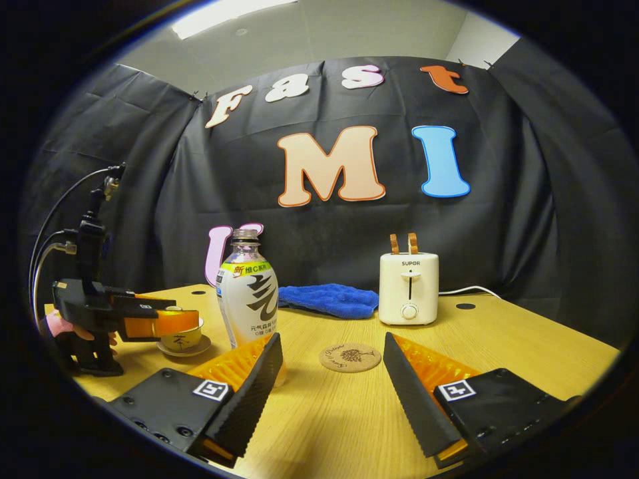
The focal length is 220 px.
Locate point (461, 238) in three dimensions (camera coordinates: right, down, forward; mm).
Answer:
(422, -6, 535)

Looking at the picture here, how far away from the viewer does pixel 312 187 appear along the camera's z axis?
2.291ft

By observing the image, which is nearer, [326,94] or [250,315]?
[250,315]

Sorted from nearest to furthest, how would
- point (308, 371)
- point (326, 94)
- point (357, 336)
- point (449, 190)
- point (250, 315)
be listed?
point (250, 315)
point (308, 371)
point (357, 336)
point (449, 190)
point (326, 94)

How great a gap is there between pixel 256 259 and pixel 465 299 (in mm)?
596

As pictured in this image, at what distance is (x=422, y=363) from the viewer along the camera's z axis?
88 mm

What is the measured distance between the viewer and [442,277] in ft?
1.83

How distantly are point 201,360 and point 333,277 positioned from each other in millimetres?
499

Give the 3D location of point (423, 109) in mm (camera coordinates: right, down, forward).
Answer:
(363, -544, 572)

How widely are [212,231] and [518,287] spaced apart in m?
1.14

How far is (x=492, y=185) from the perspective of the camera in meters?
0.49

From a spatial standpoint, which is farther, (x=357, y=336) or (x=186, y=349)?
(x=357, y=336)

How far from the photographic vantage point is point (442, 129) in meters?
0.55

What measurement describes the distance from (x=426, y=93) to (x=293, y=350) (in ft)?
3.28

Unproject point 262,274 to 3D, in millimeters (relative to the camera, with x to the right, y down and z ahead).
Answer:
(-53, 36, 189)

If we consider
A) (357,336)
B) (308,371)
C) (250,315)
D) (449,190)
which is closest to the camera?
(250,315)

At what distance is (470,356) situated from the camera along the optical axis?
0.675ft

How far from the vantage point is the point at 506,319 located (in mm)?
294

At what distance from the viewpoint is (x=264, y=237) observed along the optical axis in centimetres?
74.7

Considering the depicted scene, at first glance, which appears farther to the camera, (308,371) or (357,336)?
(357,336)

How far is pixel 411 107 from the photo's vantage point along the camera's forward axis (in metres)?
0.59

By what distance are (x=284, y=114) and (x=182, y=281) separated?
976 millimetres

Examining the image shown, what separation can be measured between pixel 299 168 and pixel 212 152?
52.2 cm
